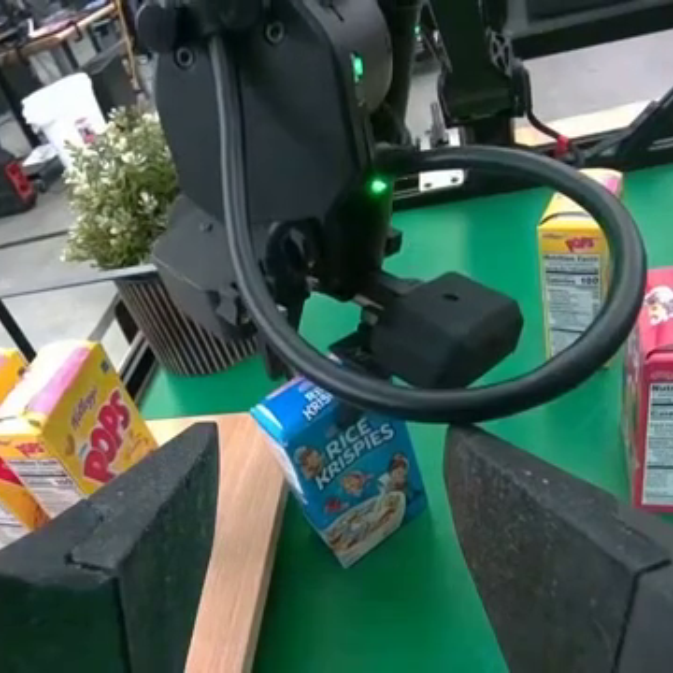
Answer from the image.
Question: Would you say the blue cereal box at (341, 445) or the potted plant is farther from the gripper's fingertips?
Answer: the potted plant

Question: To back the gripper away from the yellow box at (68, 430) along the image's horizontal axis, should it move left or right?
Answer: right

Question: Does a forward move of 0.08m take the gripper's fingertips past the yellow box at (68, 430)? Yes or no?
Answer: no

